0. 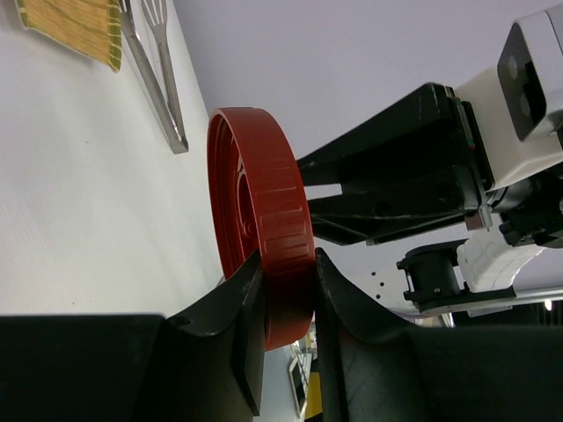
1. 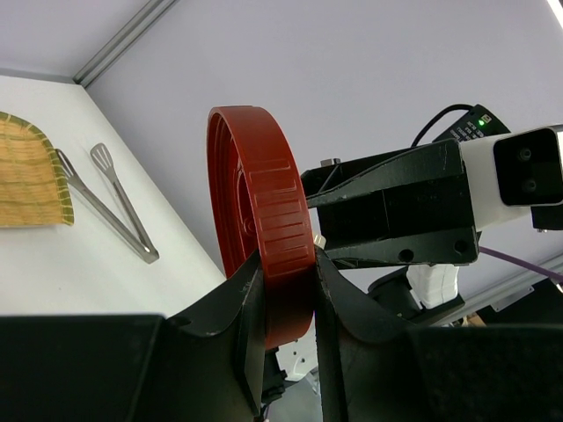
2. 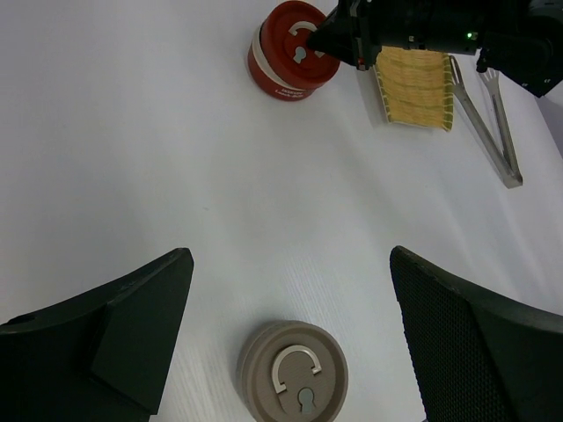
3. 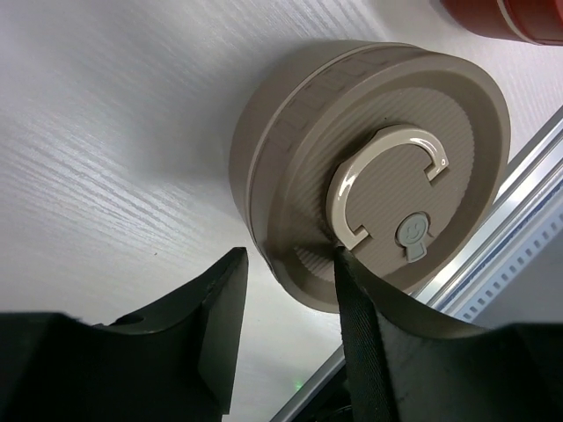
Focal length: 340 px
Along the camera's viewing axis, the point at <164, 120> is fifteen centimetres out.
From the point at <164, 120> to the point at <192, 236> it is six centimetres.
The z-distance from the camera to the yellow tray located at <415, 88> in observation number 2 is sixty centimetres.
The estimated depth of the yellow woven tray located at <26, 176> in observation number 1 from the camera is fifty-five centimetres.
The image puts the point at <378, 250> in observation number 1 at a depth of twenty centimetres.
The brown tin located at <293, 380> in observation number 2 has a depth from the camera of thirty-six centimetres.
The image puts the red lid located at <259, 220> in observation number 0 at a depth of eleven centimetres.
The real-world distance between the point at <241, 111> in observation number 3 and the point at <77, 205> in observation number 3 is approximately eight centimetres.
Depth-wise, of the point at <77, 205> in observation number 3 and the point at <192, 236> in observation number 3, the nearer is the point at <77, 205> in observation number 3.
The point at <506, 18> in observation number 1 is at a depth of seventy centimetres.
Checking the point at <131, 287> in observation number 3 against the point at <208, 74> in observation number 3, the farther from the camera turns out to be the point at <131, 287> in observation number 3.
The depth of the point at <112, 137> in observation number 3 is fourteen centimetres.
